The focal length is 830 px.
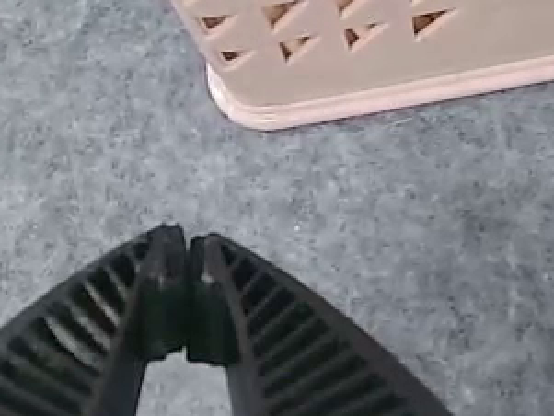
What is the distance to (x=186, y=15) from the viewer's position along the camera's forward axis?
0.600 ft

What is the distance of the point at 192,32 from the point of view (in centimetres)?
19.0

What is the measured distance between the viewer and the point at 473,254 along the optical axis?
202 mm

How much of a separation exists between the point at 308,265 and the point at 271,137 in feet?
0.124

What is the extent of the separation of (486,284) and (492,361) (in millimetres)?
18

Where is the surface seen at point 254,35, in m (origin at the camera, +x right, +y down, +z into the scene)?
(-0.005, -0.040, 0.189)

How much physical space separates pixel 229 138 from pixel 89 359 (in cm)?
13.0

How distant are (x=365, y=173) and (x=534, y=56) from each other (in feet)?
0.169

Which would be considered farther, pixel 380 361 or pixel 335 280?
pixel 335 280

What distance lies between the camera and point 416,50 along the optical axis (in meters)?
0.200

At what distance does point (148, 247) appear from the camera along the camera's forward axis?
133mm

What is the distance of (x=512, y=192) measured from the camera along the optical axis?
205 mm

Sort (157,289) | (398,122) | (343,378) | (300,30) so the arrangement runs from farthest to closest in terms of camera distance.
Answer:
(398,122) > (300,30) > (157,289) > (343,378)

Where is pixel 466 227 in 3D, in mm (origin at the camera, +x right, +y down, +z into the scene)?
(46, 4, 204)

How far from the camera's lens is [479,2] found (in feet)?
0.597

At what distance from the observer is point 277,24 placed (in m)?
0.187

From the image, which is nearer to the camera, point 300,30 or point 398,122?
point 300,30

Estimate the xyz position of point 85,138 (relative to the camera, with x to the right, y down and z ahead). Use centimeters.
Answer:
(-5.5, -2.0, 23.8)

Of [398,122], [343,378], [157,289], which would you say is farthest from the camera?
[398,122]

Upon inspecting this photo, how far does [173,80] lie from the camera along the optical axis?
23.9 cm

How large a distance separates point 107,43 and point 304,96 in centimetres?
7.0

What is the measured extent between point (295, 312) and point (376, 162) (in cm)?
10.8

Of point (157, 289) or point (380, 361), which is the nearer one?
point (380, 361)
